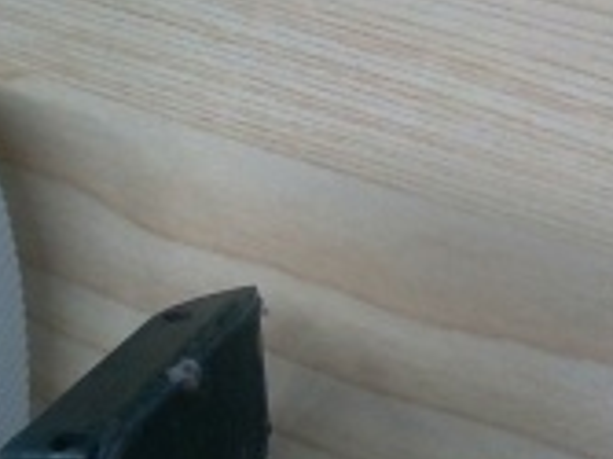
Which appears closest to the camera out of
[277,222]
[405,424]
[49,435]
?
[49,435]

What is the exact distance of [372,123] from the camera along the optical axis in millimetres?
131

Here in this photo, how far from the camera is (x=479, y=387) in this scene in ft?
0.34

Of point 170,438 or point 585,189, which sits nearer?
point 170,438

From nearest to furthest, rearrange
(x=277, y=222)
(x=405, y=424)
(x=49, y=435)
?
1. (x=49, y=435)
2. (x=405, y=424)
3. (x=277, y=222)

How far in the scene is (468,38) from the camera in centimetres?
13.8

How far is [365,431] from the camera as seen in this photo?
0.340 ft

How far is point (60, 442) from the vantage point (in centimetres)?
6.5

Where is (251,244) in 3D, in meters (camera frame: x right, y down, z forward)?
(-0.007, 0.002, 0.123)

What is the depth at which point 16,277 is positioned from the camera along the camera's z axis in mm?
113

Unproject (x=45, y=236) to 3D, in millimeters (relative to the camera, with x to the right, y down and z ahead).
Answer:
(-38, 2, 132)

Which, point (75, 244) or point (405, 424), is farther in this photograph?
point (75, 244)

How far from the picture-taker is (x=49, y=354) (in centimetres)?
12.0

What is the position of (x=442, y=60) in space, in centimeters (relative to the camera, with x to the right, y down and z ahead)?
(2.3, -2.9, 13.6)

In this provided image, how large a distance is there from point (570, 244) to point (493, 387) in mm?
25

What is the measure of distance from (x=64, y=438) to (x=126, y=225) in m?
0.07

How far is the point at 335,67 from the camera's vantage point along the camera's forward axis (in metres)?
0.14

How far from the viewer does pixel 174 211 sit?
129 mm

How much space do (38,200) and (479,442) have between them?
0.257 ft

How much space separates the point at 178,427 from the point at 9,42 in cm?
10.4

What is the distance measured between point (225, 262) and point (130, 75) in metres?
0.04

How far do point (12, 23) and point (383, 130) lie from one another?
0.234 ft

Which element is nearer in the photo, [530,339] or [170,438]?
[170,438]
